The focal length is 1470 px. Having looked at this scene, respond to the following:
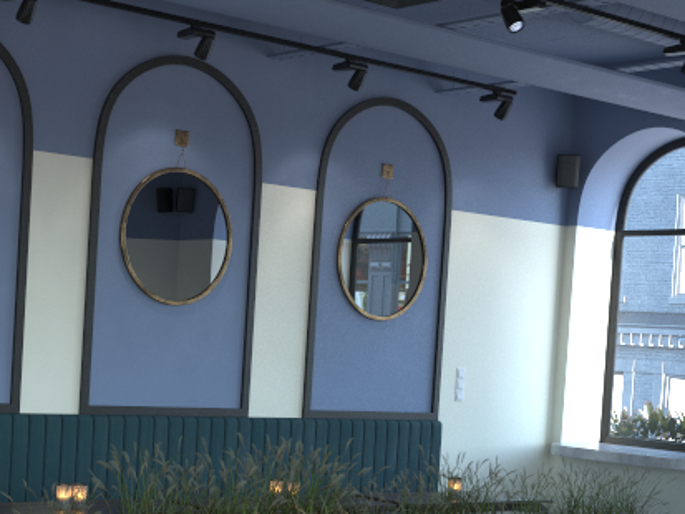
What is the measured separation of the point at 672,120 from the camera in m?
11.1

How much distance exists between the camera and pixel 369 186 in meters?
10.3

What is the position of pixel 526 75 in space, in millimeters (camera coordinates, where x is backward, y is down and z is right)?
(-9385, -1106, 1121)

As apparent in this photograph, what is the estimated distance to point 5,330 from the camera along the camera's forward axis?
836 centimetres

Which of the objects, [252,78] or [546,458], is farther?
[546,458]

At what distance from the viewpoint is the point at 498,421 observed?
11.2 meters

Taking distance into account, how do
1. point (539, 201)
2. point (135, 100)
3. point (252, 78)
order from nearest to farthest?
point (135, 100)
point (252, 78)
point (539, 201)

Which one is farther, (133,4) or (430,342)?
(430,342)

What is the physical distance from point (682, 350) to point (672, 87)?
92.1 inches

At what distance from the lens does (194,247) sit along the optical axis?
927 cm

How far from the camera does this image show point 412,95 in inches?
417

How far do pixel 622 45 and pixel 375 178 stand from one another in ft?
6.78

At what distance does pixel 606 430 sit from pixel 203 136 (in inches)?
174

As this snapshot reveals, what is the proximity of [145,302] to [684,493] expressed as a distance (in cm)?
427

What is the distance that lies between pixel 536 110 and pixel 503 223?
926 millimetres

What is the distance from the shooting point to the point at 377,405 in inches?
408

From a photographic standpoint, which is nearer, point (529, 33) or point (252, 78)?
point (252, 78)

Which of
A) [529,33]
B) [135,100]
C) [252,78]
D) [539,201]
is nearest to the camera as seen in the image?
[135,100]

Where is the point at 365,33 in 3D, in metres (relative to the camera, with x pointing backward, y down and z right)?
(-8.39, -1.23, 0.12)

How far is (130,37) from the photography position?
898cm

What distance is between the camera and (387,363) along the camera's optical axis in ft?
34.2

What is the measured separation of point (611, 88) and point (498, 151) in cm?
154

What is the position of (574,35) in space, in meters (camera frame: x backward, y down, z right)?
(-10.65, -1.52, 1.60)
